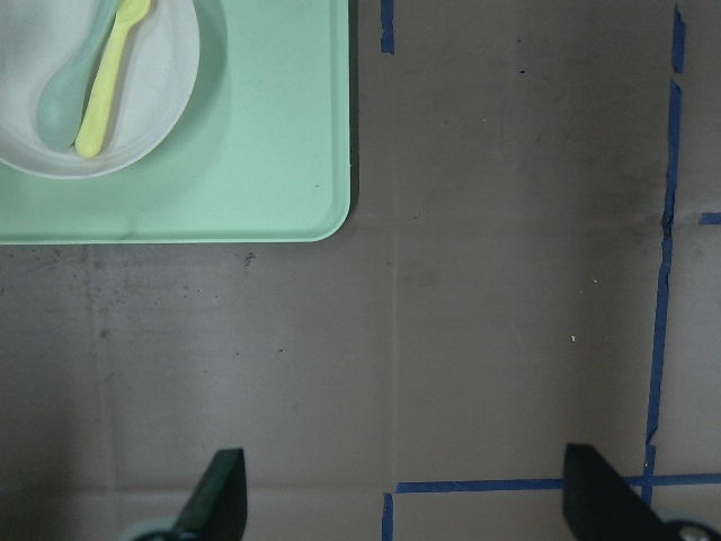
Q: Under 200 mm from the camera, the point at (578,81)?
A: no
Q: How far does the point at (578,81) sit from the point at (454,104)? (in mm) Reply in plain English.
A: Straight-line distance, the point at (454,104) to the point at (578,81): 103 mm.
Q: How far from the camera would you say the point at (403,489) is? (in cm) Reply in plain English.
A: The point at (403,489) appears at a camera distance of 46.8 cm.
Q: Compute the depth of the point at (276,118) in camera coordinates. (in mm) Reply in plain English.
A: The estimated depth of the point at (276,118) from the camera is 422 mm.
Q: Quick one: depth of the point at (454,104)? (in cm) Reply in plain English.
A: The camera is separated from the point at (454,104) by 42.5 cm.
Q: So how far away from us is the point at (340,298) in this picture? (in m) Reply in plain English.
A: The point at (340,298) appears at a camera distance of 0.443 m.
